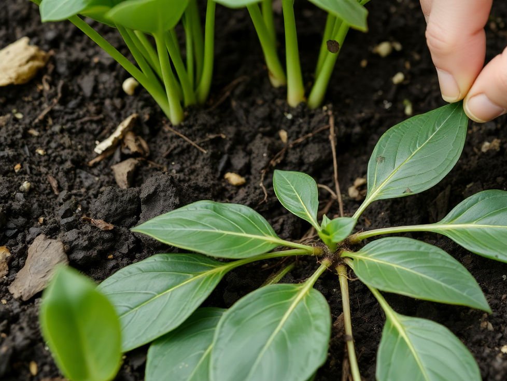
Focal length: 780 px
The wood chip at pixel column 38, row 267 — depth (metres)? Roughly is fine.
0.22 m

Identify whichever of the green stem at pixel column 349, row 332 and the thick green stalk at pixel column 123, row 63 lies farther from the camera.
The thick green stalk

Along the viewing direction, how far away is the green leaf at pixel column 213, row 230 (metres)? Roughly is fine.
0.21 m

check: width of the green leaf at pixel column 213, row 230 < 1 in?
Yep

